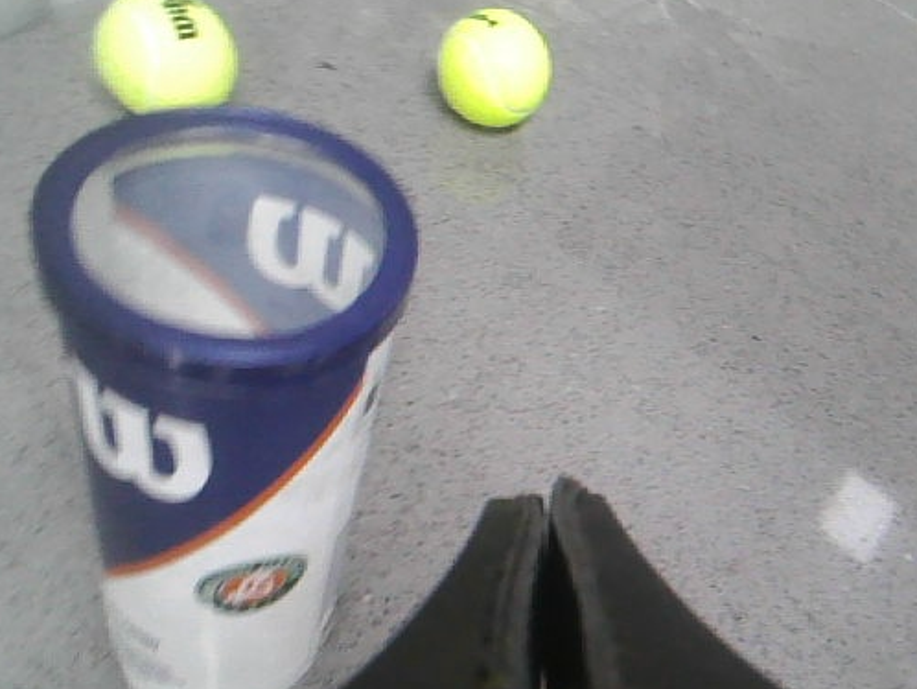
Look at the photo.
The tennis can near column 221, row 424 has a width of 6 cm.
